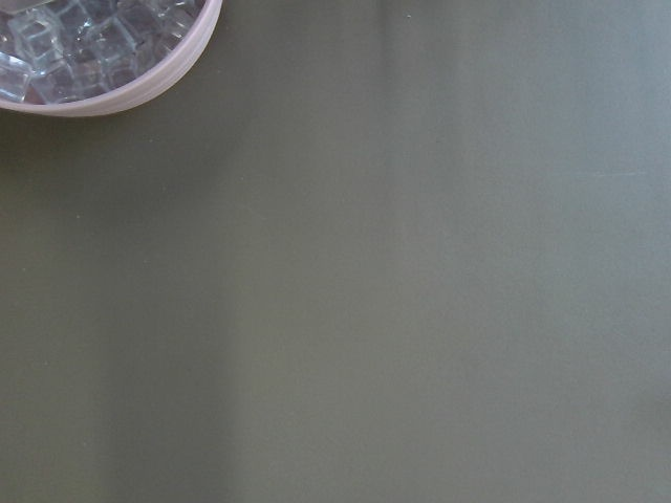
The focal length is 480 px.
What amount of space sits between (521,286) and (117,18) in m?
0.337

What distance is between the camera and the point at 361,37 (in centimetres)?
36.7

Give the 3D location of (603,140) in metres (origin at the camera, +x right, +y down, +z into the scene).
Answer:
(0.208, -0.085, 0.378)

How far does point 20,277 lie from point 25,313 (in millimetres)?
27

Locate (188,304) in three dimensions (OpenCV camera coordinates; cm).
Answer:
(-11.0, 4.0, 35.8)

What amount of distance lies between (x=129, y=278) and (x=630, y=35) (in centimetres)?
42.9

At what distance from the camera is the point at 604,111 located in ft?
1.241

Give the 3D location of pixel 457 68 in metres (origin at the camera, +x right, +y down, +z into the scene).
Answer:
(0.093, -0.139, 0.372)

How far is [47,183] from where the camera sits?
35.2 cm

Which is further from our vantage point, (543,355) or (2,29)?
(543,355)

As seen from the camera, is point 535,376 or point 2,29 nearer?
point 2,29

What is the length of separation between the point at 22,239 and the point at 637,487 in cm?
50.5

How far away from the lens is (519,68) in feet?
1.229

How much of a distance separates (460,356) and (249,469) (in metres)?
0.180

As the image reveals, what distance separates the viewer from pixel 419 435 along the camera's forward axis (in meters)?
0.369

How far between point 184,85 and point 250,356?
20.7 centimetres

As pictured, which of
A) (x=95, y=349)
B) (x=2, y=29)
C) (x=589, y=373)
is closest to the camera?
(x=2, y=29)

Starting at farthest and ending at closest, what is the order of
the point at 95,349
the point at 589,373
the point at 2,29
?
1. the point at 589,373
2. the point at 95,349
3. the point at 2,29

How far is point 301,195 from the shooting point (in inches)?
14.33

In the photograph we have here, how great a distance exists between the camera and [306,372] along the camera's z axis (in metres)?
0.364

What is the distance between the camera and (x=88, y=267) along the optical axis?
35.4 cm

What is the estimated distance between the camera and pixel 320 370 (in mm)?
364
